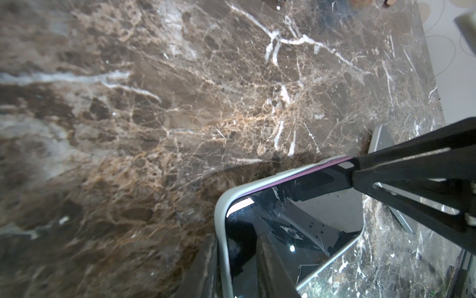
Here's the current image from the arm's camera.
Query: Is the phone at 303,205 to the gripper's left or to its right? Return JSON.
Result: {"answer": "right"}
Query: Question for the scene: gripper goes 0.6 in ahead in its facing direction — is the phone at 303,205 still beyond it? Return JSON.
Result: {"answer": true}
